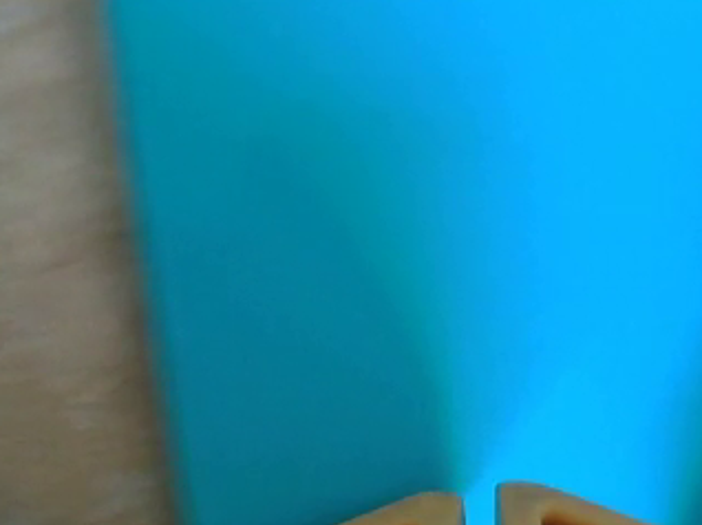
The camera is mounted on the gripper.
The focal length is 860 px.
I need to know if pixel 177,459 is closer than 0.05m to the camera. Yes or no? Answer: no
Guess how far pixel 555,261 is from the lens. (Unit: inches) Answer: 4in
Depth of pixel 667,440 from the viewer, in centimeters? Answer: 13cm
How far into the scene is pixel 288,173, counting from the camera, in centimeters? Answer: 8cm
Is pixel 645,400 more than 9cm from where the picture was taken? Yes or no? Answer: yes
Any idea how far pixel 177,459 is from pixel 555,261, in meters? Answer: 0.05m
